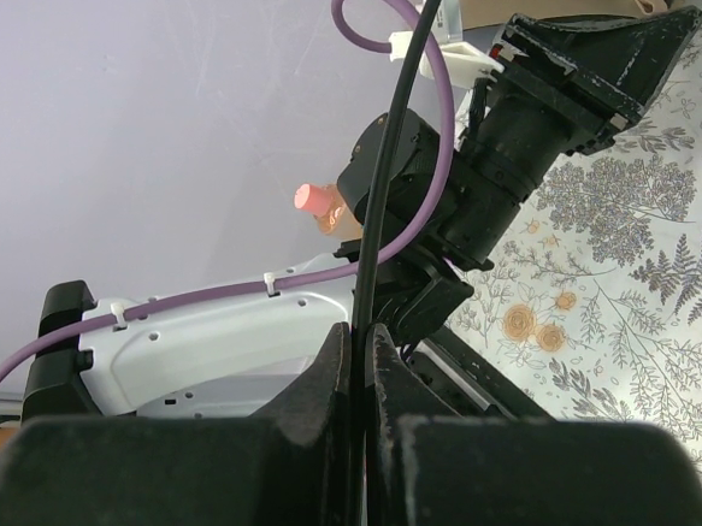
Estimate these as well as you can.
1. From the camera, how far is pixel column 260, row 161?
Roughly 0.631 meters from the viewpoint.
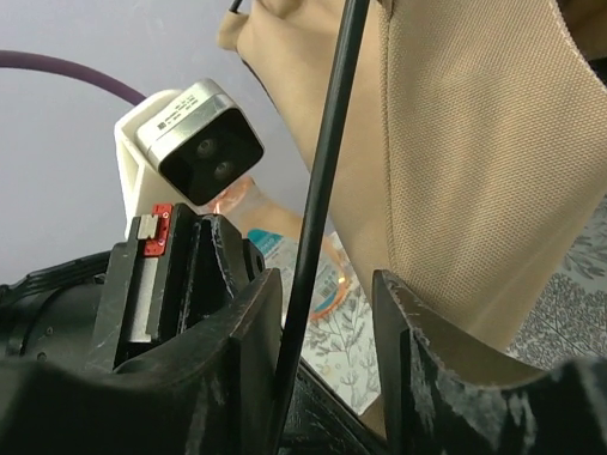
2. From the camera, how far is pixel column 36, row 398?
Roughly 0.035 meters from the viewpoint.
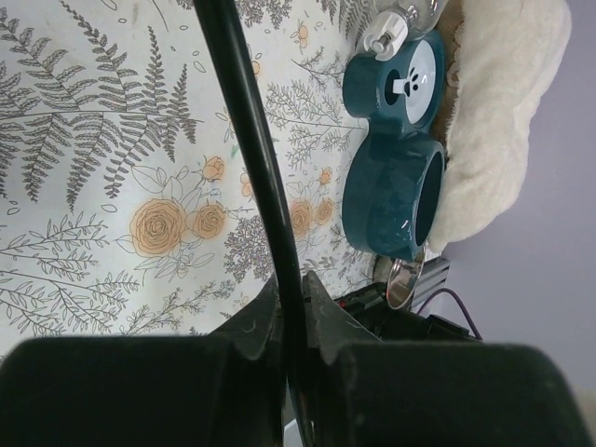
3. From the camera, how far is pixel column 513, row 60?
Roughly 0.411 meters from the viewpoint.
